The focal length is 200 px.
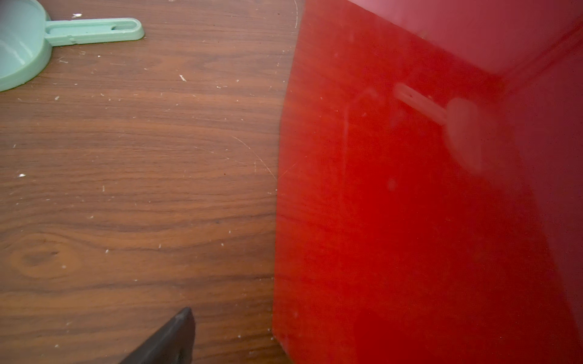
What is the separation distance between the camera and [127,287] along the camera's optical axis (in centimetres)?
13.2

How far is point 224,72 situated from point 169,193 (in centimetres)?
13.3

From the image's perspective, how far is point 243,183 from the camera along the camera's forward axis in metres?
0.170

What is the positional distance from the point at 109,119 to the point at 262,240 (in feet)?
0.537

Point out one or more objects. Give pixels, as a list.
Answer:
- red side wall (394, 220)

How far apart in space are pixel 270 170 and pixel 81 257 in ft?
0.459

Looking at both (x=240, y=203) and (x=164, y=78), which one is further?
(x=164, y=78)

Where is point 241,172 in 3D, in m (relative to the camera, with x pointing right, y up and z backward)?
(-0.042, 0.014, -0.174)

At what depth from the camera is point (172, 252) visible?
0.143 metres

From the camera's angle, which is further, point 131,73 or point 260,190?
point 131,73

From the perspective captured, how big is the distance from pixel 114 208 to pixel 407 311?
0.190 meters

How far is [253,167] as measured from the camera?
177mm

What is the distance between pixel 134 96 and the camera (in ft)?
0.613

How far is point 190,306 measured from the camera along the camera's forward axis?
0.133 meters

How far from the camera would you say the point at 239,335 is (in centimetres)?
13.1

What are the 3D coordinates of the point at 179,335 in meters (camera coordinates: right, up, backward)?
(-0.044, -0.054, -0.080)

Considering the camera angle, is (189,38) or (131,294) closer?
(131,294)

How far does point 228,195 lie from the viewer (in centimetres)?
16.5
